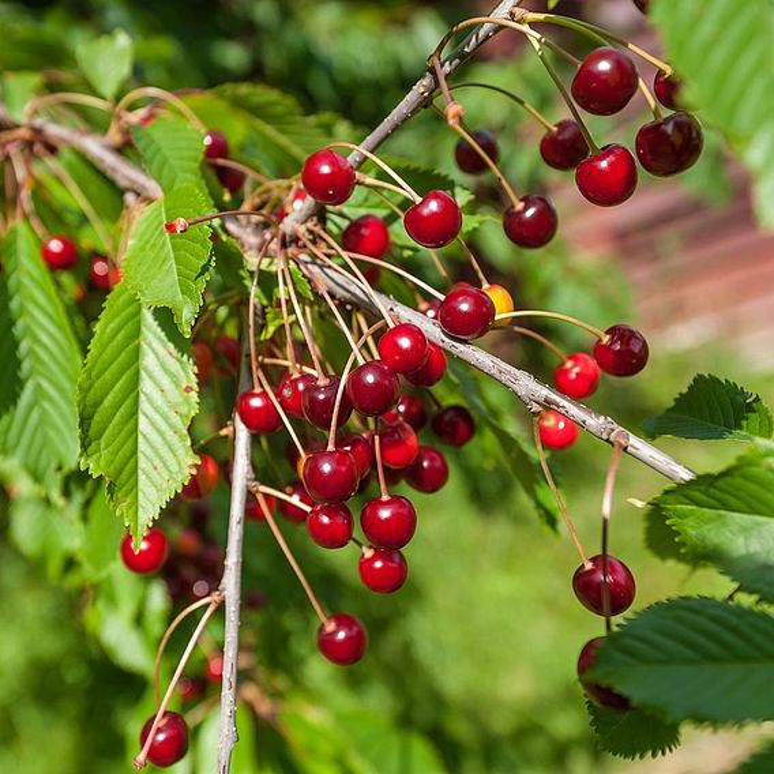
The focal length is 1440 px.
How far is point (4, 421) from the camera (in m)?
0.55
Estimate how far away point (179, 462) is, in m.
0.49
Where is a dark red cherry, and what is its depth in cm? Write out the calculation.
Location: (605, 82)
Opposite edges: (587, 109), (622, 52)
Size in the image = √((622 − 587)² + (109 − 52)²) = 67 px
Real size ≈ 1.9 cm
Distance = focal length × real size ÷ size in the image = 1440 × 1.9 ÷ 67 = 40.8 cm
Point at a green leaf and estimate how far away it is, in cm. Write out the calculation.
Location: (135, 412)
Opposite edges: (127, 286), (143, 532)
Size in the image = √((143 − 127)² + (532 − 286)²) = 247 px
Real size ≈ 8.4 cm
Distance = focal length × real size ÷ size in the image = 1440 × 8.4 ÷ 247 = 49.0 cm
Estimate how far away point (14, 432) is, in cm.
55.3
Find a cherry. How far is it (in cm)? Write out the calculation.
Location: (594, 687)
Opposite edges: (583, 646), (613, 710)
Size in the image = √((613 − 583)² + (710 − 646)²) = 71 px
Real size ≈ 1.9 cm
Distance = focal length × real size ÷ size in the image = 1440 × 1.9 ÷ 71 = 38.5 cm
